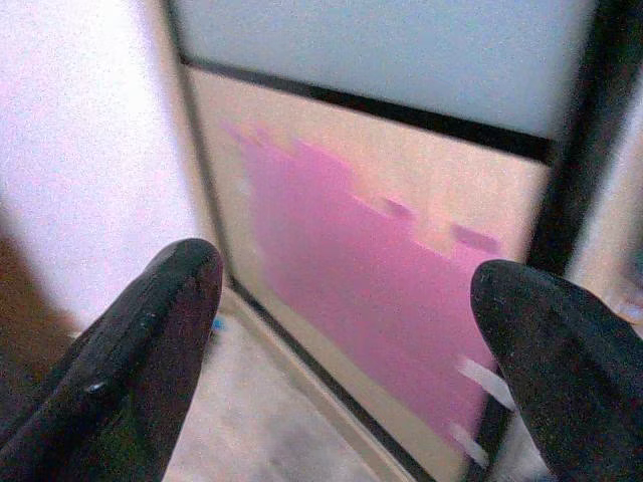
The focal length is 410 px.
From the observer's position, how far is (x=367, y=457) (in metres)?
0.79

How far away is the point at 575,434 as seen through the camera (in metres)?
0.07

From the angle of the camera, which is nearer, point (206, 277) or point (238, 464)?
point (206, 277)

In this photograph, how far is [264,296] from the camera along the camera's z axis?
0.91 meters

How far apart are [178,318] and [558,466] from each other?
71mm

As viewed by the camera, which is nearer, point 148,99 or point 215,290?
point 215,290

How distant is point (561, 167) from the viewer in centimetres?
31.4

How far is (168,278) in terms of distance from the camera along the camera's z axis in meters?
0.07

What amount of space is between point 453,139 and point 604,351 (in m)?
0.34

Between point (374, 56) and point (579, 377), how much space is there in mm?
414

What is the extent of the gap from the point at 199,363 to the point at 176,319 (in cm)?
1.9

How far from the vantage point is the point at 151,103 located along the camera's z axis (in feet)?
2.94

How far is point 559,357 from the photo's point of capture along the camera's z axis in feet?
0.23

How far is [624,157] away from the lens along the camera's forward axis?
0.925 feet

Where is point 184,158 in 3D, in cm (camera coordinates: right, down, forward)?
(-32.5, -18.9, 94.0)

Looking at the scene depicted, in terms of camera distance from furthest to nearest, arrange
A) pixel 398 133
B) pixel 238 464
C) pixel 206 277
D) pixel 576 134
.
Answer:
pixel 238 464 > pixel 398 133 > pixel 576 134 > pixel 206 277

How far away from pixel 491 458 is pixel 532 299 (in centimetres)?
53.4

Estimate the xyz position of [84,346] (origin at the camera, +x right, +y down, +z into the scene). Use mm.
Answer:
(-36, 16, 61)

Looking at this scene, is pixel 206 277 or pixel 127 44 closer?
pixel 206 277

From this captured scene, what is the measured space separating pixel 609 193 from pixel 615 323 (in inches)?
11.17

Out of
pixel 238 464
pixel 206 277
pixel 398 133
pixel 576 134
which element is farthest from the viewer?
pixel 238 464

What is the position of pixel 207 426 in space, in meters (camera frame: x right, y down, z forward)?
(-0.247, 0.391, 0.854)

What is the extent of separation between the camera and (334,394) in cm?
81.8
